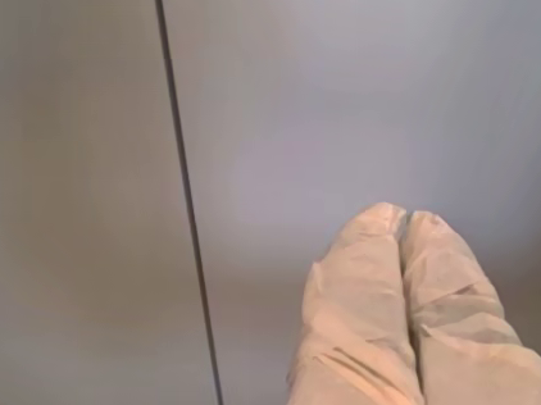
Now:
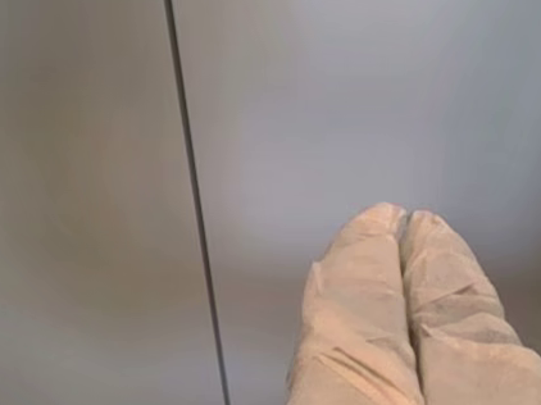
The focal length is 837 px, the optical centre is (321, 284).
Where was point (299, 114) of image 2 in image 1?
[290, 116]
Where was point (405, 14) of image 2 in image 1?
[395, 17]
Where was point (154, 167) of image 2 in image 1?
[147, 169]
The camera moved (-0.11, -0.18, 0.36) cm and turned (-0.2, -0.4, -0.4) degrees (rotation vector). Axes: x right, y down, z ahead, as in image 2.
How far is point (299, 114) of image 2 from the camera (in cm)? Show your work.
In image 1: (290, 116)
Lens distortion: small
Without the rotation = (290, 116) rotated by (0.2, 0.4, 0.4) degrees = (297, 113)
Disparity in x = 297 − 299 = -2 px, too small to triangulate
Depth by eye ≈ 51.6 cm
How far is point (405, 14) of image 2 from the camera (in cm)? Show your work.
In image 1: (395, 17)
Lens distortion: small
Without the rotation = (395, 17) rotated by (0.2, 0.4, 0.4) degrees = (403, 14)
Disparity in x = 403 − 405 = -2 px, too small to triangulate
Depth by eye ≈ 47.0 cm
